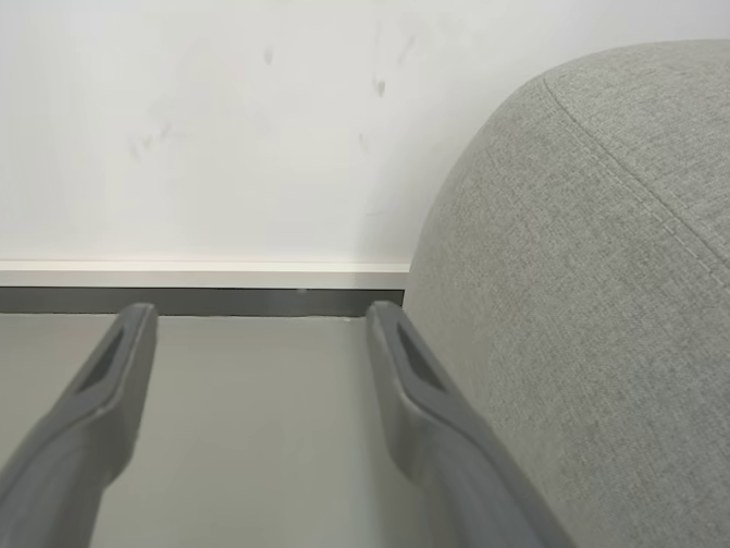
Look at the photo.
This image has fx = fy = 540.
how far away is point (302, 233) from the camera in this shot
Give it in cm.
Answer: 50.0 centimeters
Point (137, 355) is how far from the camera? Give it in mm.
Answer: 92 millimeters
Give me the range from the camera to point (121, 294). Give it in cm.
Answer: 51.4 centimeters
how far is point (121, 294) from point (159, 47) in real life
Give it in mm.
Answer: 250 millimeters
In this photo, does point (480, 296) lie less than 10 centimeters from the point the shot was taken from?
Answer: no
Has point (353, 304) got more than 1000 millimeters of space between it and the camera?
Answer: no
